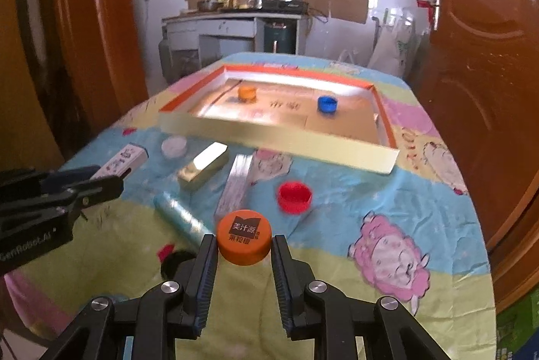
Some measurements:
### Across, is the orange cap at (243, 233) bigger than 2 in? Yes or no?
no

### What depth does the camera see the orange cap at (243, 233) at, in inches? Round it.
~5 in

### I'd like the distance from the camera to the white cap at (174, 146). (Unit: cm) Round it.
~27 cm

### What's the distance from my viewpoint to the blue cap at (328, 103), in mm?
~332 mm

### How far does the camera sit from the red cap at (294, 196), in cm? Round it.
~21 cm

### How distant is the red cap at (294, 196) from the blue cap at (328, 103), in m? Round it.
~0.20 m

